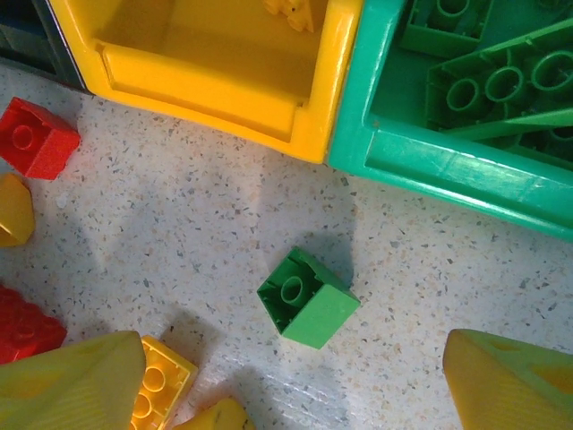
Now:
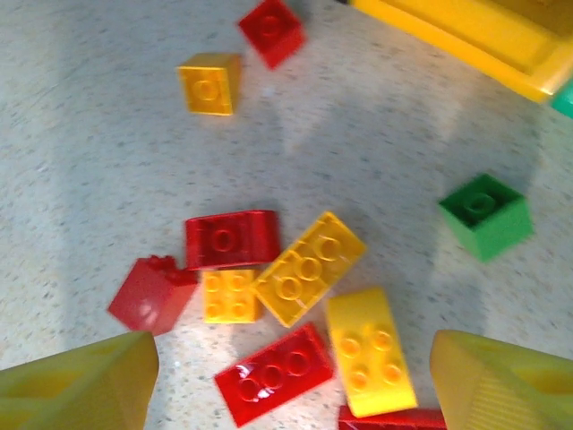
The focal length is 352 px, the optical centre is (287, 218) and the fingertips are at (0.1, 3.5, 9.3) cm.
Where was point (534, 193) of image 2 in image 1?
[357, 248]
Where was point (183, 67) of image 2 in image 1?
out of view
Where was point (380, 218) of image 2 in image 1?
[212, 315]
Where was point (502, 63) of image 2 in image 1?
[262, 133]
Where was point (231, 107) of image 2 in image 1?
[19, 233]
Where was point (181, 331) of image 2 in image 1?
out of view
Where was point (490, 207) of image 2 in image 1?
[303, 294]
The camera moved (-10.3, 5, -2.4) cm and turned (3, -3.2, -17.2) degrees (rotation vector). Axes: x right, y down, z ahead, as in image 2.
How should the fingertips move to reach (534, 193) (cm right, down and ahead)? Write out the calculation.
In image 1: (357, 248)
Lens distortion: small
Without the rotation = (357, 248) rotated by (-3, 3.2, 17.2) degrees = (363, 290)
Shift in x = 363 − 534 = -171 px
Pixels from centre = 363 − 287 = 76 px
Depth = (focal length × move right − pixels from centre × move ahead) / shift = (352 × (-10.3) − 76 × (-2.4)) / (-171) = (-3625.6 − (-182.4)) / (-171) = -3443.2 / (-171) = 20.1 cm
Right of the camera = (x − centre x) × depth / focal length = (534 − 287) × 20.1 / 352 = 14.1 cm
Down from the camera = (y − centre y) × depth / focal length = (193 − 218) × 20.1 / 352 = -1.4 cm
Offset = (right, down, depth) − fingertips = (14.1, -1.4, 20.1) − (0.1, 3.5, 9.3) = (14.0, -4.9, 10.8) cm
If I closed now, would that point be between the fingertips? no
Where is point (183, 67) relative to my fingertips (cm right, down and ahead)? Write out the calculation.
In image 1: out of view, so can't triangulate
Depth by eye ≈ 22.1 cm
Right of the camera = (x − centre x) × depth / focal length = (183 − 287) × 22.1 / 352 = -6.5 cm
Down from the camera = (y − centre y) × depth / focal length = (67 − 218) × 22.1 / 352 = -9.5 cm
Offset = (right, down, depth) − fingertips = (-6.5, -9.5, 22.1) − (0.1, 3.5, 9.3) = (-6.6, -13.0, 12.8) cm
If I closed now, would that point be between the fingertips? no
